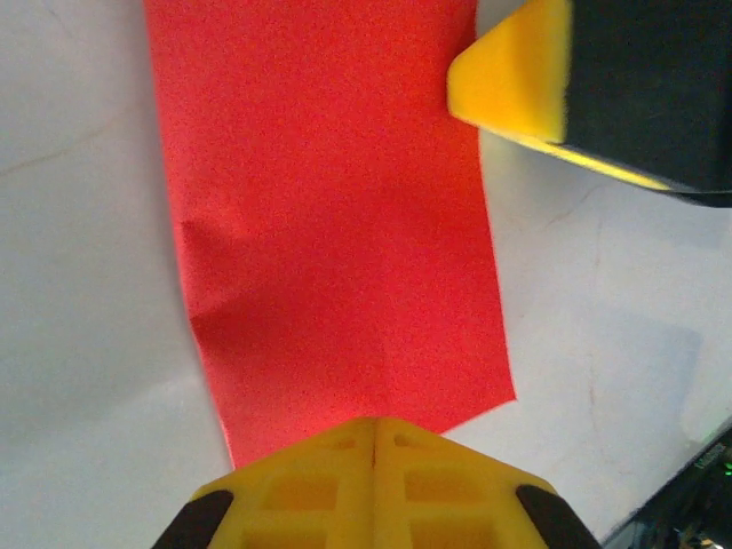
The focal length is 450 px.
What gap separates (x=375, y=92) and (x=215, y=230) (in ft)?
0.18

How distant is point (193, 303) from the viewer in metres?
0.10

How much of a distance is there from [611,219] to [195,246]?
176 mm

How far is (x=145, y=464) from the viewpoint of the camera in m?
0.11

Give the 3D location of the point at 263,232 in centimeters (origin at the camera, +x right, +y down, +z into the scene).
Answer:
(-2.5, -1.0, 11.0)

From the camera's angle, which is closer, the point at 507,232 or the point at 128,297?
the point at 128,297

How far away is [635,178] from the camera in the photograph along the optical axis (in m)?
0.11

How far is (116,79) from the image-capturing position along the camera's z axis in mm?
86

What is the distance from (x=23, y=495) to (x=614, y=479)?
0.982ft

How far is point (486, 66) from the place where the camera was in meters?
0.11

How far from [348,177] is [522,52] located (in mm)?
51

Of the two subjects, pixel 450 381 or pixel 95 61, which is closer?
pixel 95 61

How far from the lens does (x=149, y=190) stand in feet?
0.31

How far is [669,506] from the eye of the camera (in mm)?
330

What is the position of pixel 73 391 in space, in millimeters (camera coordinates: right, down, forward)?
(-63, 25, 96)

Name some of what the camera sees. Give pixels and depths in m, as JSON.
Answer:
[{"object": "sheet", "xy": [332, 206], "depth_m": 0.119}]

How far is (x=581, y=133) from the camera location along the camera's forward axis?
0.327ft

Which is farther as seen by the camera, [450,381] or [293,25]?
[450,381]
